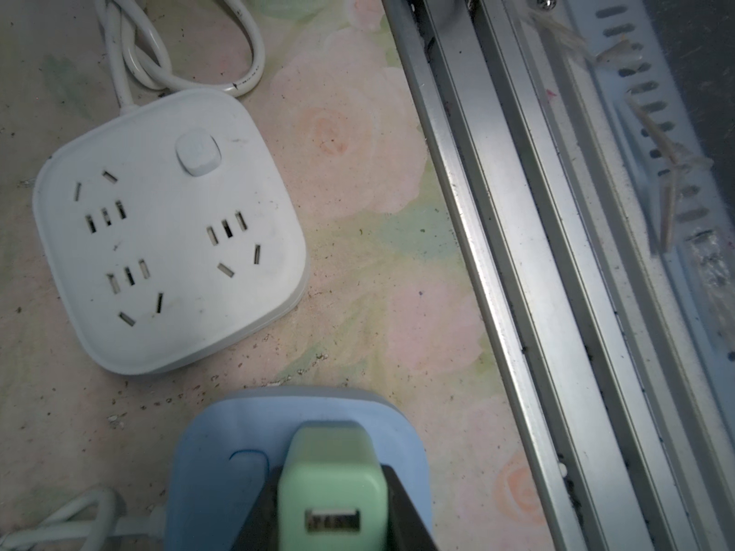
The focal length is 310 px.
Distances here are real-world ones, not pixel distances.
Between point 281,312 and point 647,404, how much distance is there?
17.9 centimetres

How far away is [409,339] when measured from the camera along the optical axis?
15.2 cm

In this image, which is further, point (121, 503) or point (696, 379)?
point (696, 379)

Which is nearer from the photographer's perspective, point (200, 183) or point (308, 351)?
point (200, 183)

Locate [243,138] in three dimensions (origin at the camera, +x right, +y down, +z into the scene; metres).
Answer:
(-0.052, -0.052, 0.126)

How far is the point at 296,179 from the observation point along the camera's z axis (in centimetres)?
15.9

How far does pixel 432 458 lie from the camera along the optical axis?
144mm

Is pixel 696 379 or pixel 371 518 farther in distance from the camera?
pixel 696 379

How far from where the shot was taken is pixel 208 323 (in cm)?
11.2

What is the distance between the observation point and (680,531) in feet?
0.503

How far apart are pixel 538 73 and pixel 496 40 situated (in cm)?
2.8

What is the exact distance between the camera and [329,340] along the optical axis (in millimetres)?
147

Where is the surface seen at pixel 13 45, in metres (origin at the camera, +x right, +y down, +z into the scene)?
(-0.191, -0.117, 0.154)

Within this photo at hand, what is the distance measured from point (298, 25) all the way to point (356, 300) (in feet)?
0.473

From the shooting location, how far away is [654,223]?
177 mm

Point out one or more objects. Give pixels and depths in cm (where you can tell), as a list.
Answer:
- aluminium rail [497,267]: 16.7 cm
- blue square socket block [215,458]: 9.7 cm
- white square socket block [168,228]: 11.6 cm
- mint-green plug [330,453]

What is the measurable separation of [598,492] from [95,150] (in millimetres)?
265

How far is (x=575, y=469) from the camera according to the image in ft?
0.502
